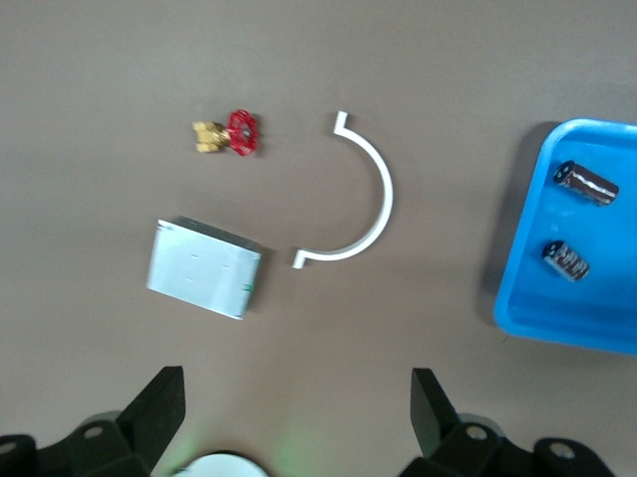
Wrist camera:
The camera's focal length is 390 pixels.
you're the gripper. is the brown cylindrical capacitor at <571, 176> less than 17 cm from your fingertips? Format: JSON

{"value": false}

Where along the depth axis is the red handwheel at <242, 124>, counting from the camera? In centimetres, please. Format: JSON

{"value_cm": 43.3}

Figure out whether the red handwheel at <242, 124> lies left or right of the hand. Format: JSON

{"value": "left"}

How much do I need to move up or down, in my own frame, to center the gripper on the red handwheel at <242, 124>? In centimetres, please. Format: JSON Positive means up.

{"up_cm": 17.1}

